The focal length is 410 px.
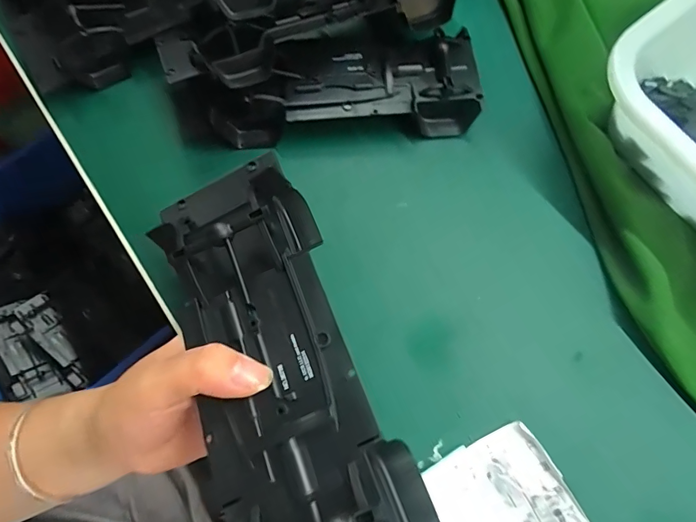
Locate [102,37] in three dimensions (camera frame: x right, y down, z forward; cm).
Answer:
(-16.7, -15.2, 28.2)

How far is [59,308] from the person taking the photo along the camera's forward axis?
722 millimetres

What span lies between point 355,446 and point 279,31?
0.23m

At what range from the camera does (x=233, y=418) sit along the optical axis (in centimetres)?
16.4

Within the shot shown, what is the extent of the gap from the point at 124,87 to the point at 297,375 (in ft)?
0.85

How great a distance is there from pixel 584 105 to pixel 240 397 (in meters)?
0.27

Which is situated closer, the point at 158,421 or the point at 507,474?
the point at 158,421

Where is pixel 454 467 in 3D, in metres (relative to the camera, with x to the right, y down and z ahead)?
(0.055, 0.106, 0.213)

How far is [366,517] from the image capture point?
135 millimetres

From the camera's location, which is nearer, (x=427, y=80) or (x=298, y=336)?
(x=298, y=336)

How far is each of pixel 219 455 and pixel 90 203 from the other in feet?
2.72

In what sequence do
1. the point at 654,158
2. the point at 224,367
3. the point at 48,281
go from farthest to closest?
1. the point at 48,281
2. the point at 654,158
3. the point at 224,367

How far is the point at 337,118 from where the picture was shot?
26.5 centimetres

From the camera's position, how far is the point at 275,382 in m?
0.17

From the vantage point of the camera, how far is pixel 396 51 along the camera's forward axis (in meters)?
0.27

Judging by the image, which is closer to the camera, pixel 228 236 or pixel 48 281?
pixel 228 236

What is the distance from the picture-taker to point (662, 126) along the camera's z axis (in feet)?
0.75

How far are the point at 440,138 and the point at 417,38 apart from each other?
0.218 ft

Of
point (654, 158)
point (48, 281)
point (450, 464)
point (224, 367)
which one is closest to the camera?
point (224, 367)

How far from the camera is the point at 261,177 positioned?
19.8 centimetres

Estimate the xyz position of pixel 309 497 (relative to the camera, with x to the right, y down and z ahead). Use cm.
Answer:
(-1.4, 8.4, 14.7)

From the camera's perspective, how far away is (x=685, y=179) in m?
0.24

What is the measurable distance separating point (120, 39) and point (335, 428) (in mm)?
293
